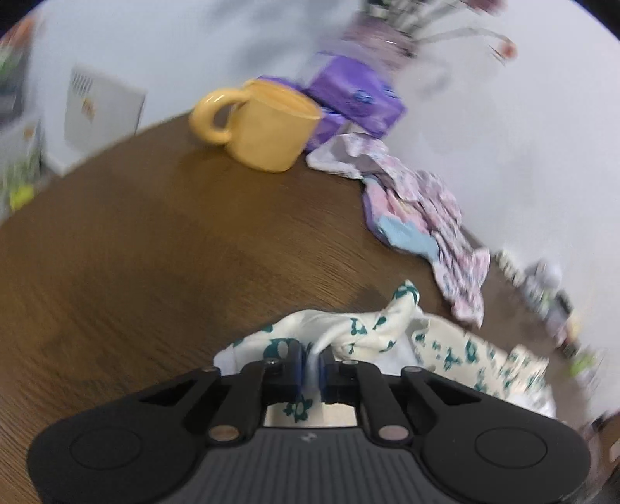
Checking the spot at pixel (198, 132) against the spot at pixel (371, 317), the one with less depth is the spot at pixel (371, 317).
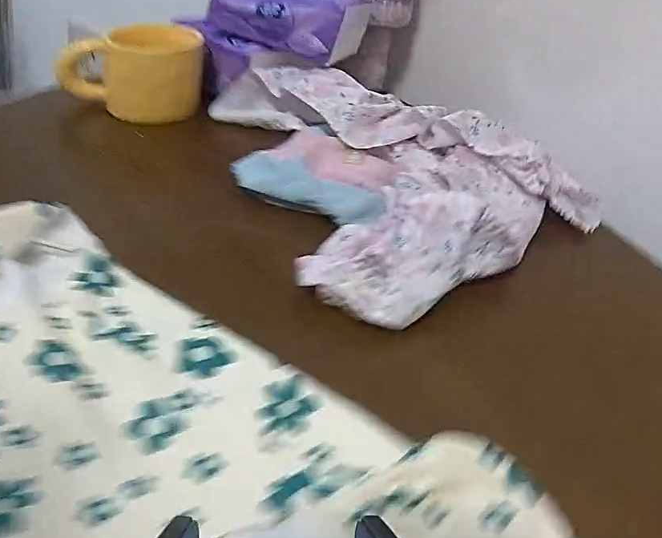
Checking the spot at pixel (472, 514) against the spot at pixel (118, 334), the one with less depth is the spot at pixel (472, 514).
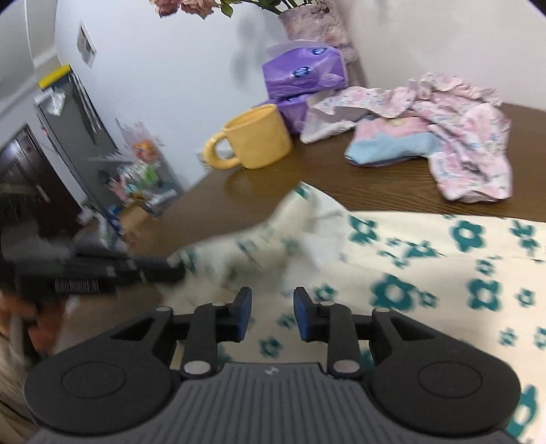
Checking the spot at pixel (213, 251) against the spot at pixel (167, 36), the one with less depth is the spot at pixel (213, 251).
